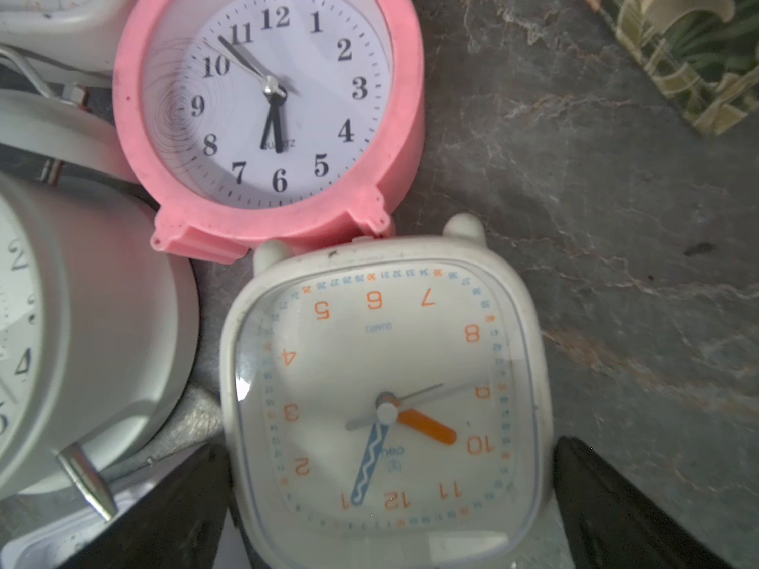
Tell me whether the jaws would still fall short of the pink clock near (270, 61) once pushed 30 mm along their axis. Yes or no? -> Yes.
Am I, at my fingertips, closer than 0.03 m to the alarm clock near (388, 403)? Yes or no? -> Yes.
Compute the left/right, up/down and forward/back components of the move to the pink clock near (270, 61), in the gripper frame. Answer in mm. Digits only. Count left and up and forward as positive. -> (45, 94, 78)
